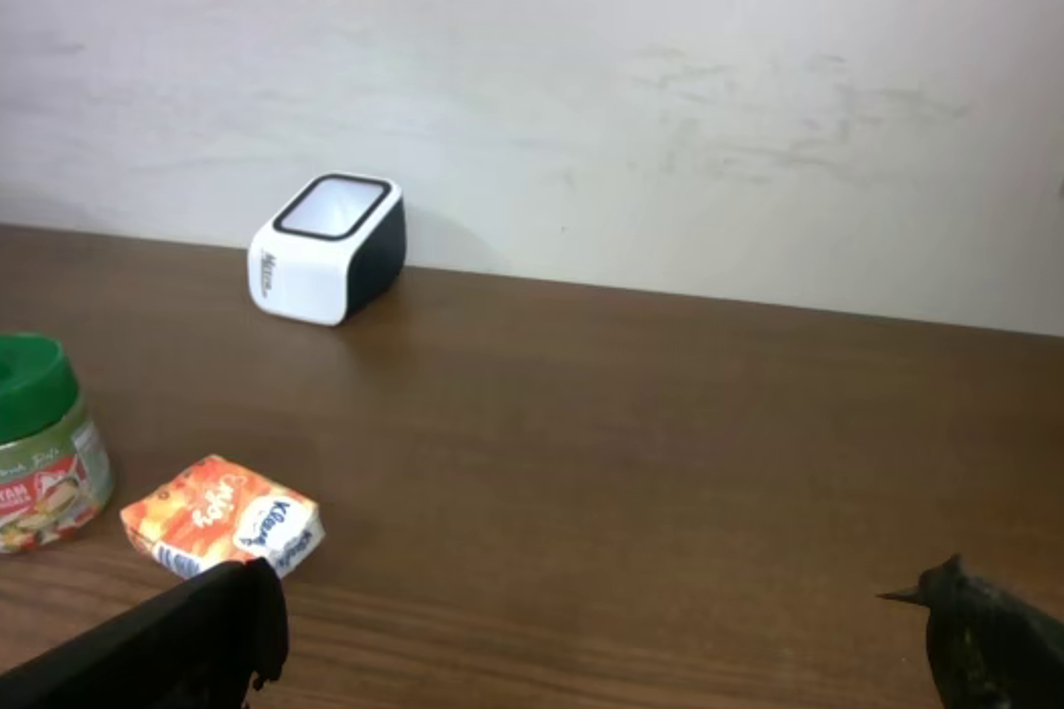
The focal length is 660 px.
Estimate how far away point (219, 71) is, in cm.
57.2
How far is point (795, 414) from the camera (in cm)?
45.7
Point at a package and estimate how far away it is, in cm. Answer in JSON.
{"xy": [221, 515], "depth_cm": 29.8}
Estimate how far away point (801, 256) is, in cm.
59.3
